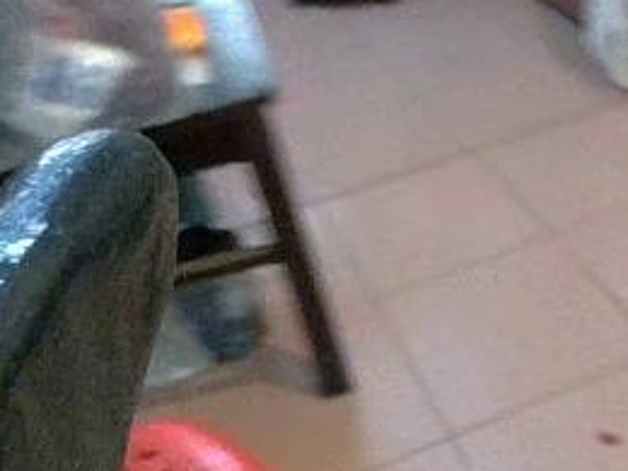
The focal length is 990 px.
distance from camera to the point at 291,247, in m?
about 1.04 metres
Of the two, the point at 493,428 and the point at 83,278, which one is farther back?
the point at 493,428
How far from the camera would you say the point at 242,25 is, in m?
about 1.09 metres
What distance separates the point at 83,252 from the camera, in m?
about 0.08 metres
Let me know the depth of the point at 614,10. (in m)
about 1.47 metres
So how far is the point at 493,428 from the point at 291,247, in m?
about 0.29 metres
